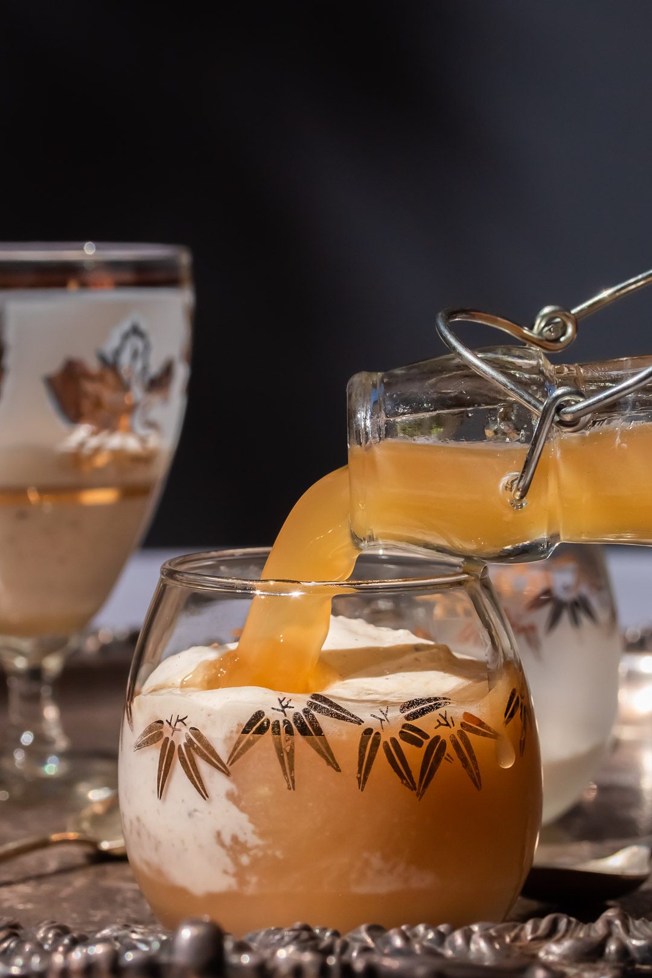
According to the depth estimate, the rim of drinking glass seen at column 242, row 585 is 0.41 m from the camera.
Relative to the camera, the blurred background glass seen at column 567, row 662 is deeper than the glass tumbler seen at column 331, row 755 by 0.11 m.
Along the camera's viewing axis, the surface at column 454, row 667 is 0.42 m out.
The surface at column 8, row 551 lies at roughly 0.58 m from the camera.
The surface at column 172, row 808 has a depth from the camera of 0.41 m.
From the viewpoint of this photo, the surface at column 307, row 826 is 0.39 m away.
